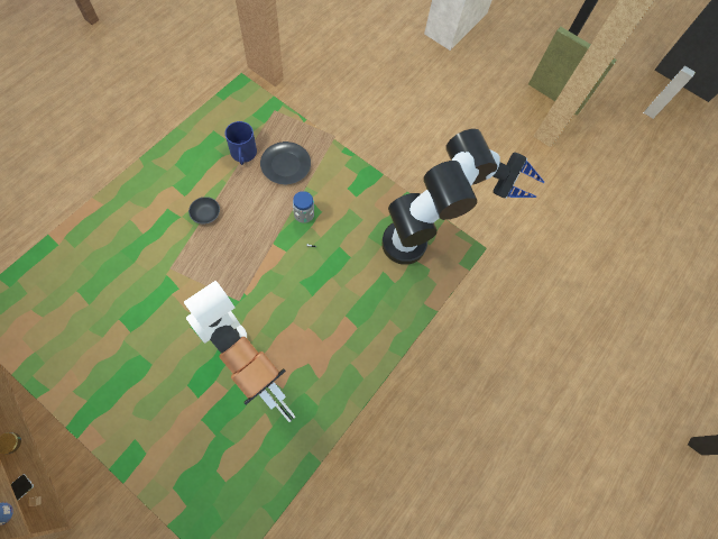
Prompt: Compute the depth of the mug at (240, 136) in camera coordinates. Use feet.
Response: 5.6

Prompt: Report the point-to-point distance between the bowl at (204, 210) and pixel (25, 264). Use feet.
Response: 1.8

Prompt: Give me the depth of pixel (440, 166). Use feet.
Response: 4.4

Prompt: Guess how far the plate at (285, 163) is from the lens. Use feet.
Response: 5.6

